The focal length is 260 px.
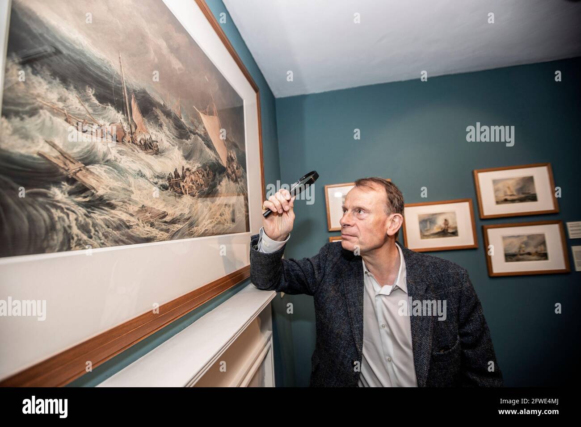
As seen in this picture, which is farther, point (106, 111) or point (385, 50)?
point (385, 50)

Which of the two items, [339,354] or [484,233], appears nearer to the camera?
[339,354]

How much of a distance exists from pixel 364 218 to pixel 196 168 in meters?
0.85

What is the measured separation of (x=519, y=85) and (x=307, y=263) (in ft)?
8.61

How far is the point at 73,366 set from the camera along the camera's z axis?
47cm

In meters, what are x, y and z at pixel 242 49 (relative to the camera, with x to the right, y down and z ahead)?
(-0.32, -1.11, 1.72)

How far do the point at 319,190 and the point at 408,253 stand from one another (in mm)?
1241

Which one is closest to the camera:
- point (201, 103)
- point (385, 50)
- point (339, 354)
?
point (201, 103)

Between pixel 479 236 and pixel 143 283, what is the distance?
2658mm

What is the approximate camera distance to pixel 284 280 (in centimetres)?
136

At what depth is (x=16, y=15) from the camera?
0.42 metres

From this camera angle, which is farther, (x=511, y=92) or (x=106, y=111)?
(x=511, y=92)

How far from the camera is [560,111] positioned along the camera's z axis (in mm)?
2291

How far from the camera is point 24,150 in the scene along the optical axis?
1.36 feet

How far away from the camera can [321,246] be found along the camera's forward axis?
2.46m

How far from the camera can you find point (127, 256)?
619 millimetres

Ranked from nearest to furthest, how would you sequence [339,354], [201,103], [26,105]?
1. [26,105]
2. [201,103]
3. [339,354]

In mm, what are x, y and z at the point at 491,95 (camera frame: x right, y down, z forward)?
(1855, -1091, 2363)

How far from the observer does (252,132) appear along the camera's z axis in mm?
1753

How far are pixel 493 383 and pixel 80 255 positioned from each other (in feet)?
5.46

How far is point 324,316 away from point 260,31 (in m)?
1.82

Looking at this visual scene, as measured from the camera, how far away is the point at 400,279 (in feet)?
4.25

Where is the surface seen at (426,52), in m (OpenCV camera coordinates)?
(1.10, -1.30, 2.07)
